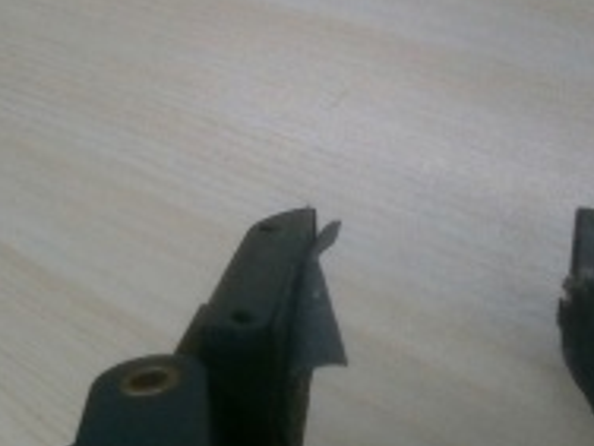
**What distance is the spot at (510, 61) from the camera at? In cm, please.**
14.2 cm.

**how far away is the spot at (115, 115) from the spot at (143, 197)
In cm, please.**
2.5 cm.

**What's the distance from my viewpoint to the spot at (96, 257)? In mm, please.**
173 mm.

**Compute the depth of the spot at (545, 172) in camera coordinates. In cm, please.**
13.3 cm.

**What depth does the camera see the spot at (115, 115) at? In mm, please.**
182 mm.

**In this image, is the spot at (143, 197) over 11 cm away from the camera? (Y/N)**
Y.

